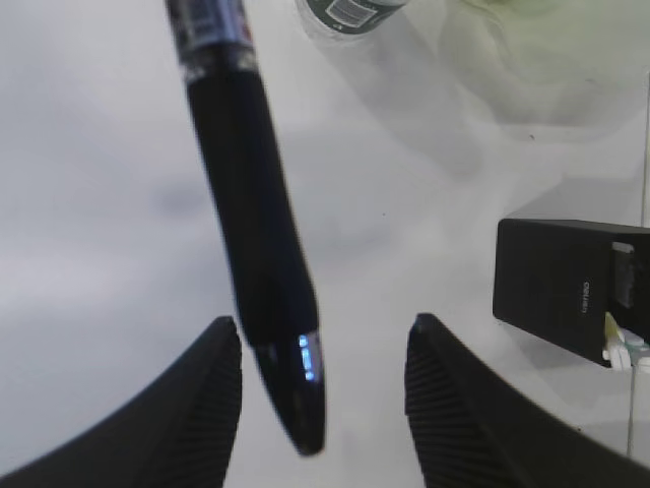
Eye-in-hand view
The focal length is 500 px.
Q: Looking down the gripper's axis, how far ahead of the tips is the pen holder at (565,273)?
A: around 16.1 centimetres
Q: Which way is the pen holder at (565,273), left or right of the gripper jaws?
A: right
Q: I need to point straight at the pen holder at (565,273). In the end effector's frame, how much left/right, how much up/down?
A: 15.0 centimetres right, then 8.0 centimetres down
